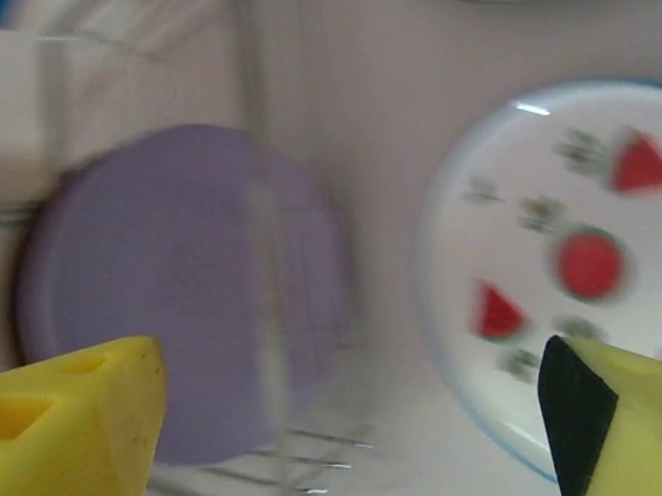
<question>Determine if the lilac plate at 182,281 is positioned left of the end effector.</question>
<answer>Yes.</answer>
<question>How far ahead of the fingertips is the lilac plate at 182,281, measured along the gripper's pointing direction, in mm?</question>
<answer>183mm from the fingertips.</answer>
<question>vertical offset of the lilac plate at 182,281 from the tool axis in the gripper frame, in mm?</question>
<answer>Go 128mm down.</answer>
